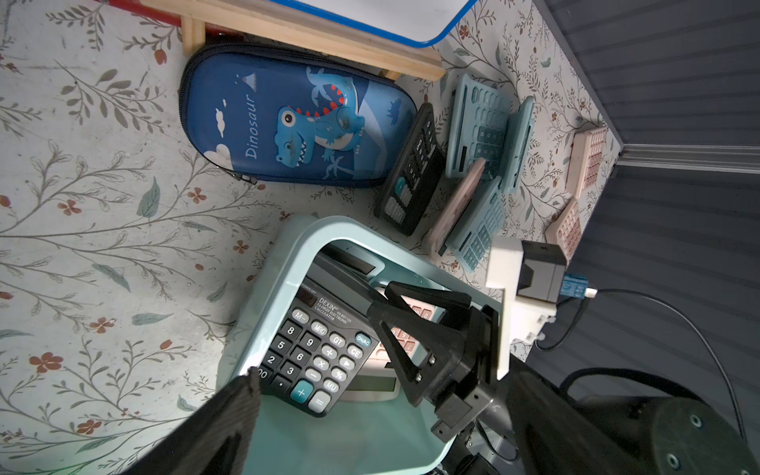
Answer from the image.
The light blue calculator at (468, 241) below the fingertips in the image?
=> no
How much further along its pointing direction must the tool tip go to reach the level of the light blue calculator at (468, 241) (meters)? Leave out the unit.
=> 0.305
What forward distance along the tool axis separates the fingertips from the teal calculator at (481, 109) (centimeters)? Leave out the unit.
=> 34.6
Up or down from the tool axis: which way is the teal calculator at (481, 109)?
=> up
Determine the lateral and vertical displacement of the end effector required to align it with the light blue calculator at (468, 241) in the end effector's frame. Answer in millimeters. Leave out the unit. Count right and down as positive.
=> (139, 105)
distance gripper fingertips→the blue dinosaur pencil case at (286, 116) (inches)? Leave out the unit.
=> 8.9
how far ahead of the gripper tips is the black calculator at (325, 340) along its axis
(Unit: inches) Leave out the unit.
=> 5.1
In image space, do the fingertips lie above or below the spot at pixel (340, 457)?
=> above
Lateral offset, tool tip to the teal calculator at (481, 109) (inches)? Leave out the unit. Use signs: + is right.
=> 5.7
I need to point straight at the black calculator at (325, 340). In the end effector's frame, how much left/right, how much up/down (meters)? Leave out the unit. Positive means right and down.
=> (-0.053, 0.117)
